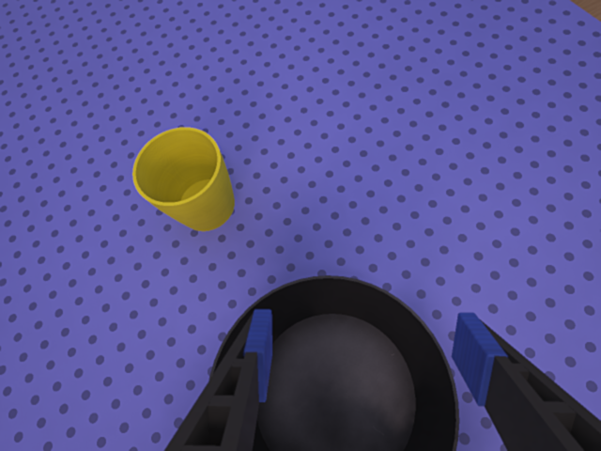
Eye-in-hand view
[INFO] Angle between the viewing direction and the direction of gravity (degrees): 23
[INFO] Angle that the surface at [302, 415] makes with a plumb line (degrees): 90
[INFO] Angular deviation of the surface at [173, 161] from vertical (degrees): 6
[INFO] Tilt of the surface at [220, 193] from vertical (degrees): 5
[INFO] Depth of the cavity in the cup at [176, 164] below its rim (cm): 5.4
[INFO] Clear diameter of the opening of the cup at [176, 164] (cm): 5.1
